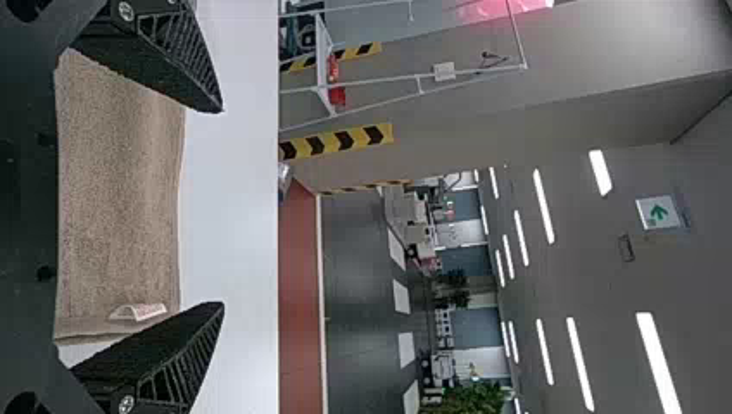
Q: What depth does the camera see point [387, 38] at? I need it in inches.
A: 97.7 inches.
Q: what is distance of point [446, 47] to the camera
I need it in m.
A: 2.368 meters.
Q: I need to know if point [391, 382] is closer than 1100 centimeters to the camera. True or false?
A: True.
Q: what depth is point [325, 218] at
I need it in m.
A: 3.571 meters.
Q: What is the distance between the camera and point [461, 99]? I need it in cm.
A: 222.3 centimeters.
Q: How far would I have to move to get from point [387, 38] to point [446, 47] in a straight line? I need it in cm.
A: 39.9 centimeters.
